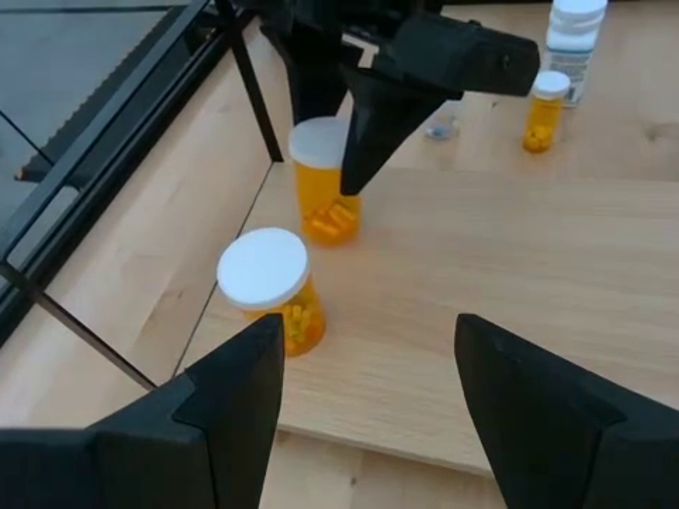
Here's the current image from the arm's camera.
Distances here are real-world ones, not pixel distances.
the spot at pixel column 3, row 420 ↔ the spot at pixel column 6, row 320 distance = 0.084 meters.
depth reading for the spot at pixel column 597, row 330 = 0.244 meters.
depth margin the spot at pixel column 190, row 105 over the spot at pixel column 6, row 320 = 0.164 meters.
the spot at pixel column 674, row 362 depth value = 0.227 meters.
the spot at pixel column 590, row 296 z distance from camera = 0.256 meters.
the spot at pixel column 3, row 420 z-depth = 0.318 meters.
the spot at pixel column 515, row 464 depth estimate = 0.079 meters.
